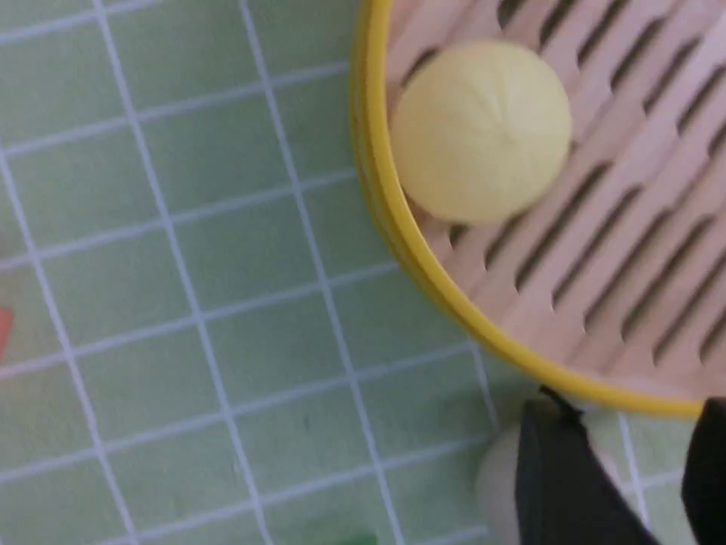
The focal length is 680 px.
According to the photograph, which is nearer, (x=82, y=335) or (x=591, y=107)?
(x=591, y=107)

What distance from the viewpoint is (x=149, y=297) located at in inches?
9.77

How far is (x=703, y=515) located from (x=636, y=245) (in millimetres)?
147

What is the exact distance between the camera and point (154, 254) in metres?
0.247

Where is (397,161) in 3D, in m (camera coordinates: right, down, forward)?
(0.010, -0.031, 0.192)

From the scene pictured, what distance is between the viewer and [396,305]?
0.832 ft

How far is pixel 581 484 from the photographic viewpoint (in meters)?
0.090

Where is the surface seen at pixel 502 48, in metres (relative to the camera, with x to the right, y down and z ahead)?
(0.038, -0.061, 0.187)

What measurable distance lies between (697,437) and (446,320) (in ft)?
0.484

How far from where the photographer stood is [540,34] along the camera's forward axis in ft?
0.741

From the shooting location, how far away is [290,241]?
24.9 cm

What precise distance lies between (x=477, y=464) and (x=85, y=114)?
19.2cm

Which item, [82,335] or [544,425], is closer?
[544,425]

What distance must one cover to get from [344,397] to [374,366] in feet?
0.054

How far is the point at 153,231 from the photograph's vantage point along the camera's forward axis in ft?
0.806

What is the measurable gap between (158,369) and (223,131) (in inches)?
3.54

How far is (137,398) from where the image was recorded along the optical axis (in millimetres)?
252

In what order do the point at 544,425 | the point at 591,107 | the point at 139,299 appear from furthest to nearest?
the point at 139,299 → the point at 591,107 → the point at 544,425

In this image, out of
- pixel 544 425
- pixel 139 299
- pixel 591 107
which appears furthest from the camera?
pixel 139 299

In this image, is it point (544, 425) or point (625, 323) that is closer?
point (544, 425)

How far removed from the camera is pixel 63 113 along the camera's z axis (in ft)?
0.788

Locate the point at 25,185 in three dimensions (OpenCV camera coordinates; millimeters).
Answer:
(-118, -31, 242)

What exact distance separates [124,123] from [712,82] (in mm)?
202
